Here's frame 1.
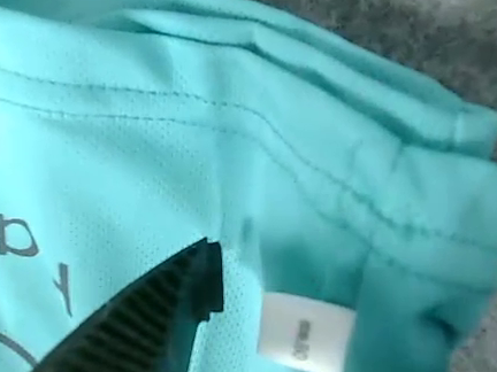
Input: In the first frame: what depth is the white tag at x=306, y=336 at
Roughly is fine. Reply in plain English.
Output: Measured from the camera, the white tag at x=306, y=336 is 119 millimeters away.
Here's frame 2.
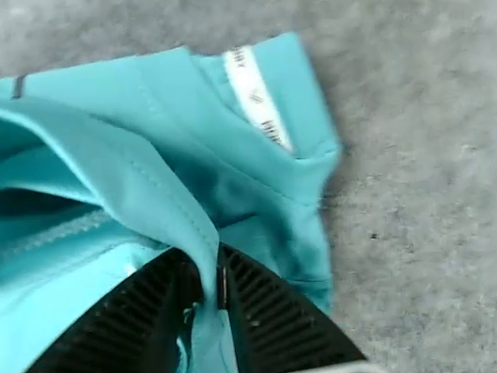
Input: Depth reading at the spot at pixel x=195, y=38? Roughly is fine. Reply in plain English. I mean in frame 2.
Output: The camera sees the spot at pixel x=195, y=38 at a depth of 177 millimeters.
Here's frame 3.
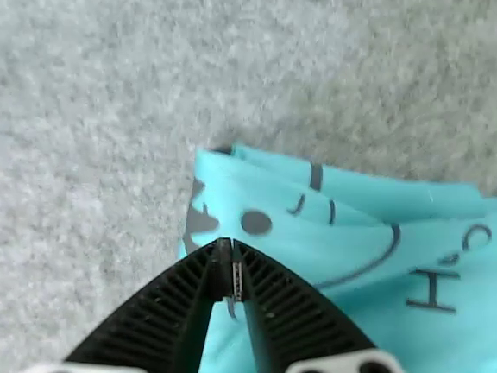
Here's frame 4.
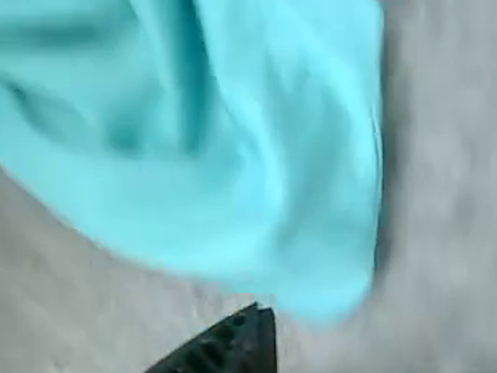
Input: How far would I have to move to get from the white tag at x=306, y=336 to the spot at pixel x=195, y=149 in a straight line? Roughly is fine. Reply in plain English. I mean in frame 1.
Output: Between the white tag at x=306, y=336 and the spot at pixel x=195, y=149, the distance is 52 millimeters.
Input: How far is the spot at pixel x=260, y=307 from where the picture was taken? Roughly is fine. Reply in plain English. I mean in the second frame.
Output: As far as I can tell, the spot at pixel x=260, y=307 is 100 millimeters from the camera.
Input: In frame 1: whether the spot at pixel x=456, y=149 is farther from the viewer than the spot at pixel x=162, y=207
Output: No
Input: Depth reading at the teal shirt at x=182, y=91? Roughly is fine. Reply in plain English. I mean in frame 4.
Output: The teal shirt at x=182, y=91 has a depth from the camera of 215 millimeters.
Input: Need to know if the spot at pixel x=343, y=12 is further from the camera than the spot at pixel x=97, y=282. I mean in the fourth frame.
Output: No
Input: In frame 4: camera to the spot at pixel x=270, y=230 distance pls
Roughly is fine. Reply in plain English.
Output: The spot at pixel x=270, y=230 is at a depth of 227 millimeters.
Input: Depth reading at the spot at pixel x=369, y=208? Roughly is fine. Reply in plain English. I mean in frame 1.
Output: The distance between the lens and the spot at pixel x=369, y=208 is 120 millimeters.
